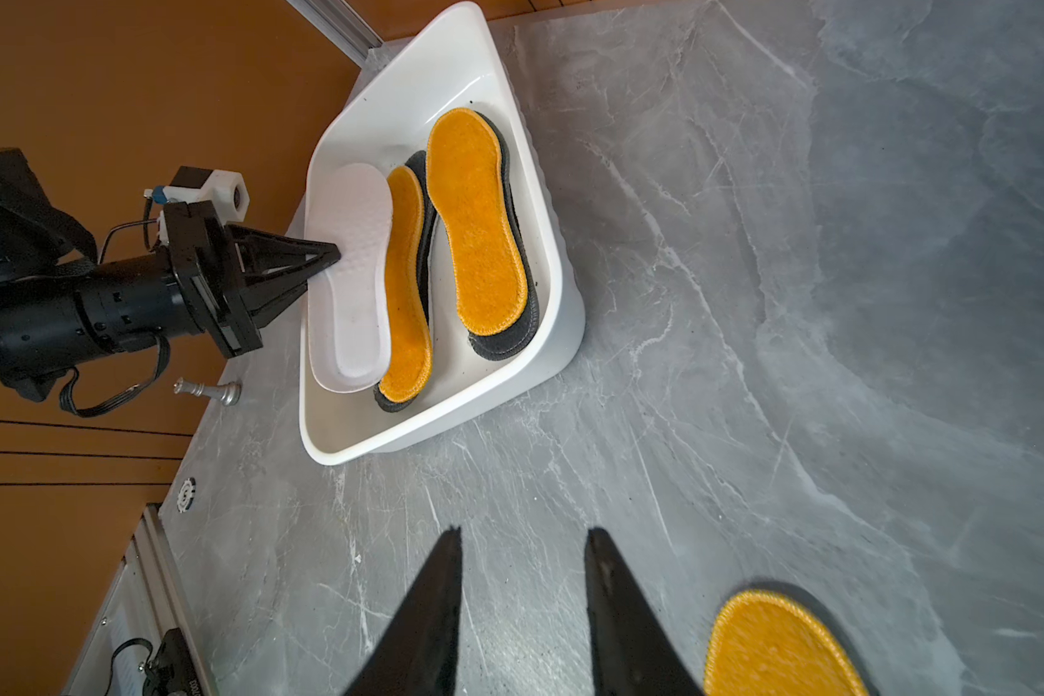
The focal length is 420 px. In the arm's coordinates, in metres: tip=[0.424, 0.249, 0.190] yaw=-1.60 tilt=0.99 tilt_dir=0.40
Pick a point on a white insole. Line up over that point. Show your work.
White insole: at (353, 270)
Going straight down, the gripper lands at: (696, 525)
Error right in the picture ≈ -0.226 m
Error up in the picture ≈ 0.172 m
Picture right, in the arm's axes = (cos(yaw), sin(yaw)) = (cos(-1.60), sin(-1.60)) = (-0.029, -1.000)
Picture up, in the arm's axes = (-sin(yaw), cos(yaw)) = (1.000, -0.029)
Move = error right · picture right + error up · picture up = -0.226 · (-0.029, -1.000) + 0.172 · (1.000, -0.029) = (0.179, 0.221) m
Target = tip + move = (0.424, 0.249) + (0.179, 0.221) = (0.603, 0.470) m
Length of the move = √(0.179² + 0.221²) = 0.284 m
Lined up to begin with (within 0.02 m)? 0.284 ≥ 0.02, so no
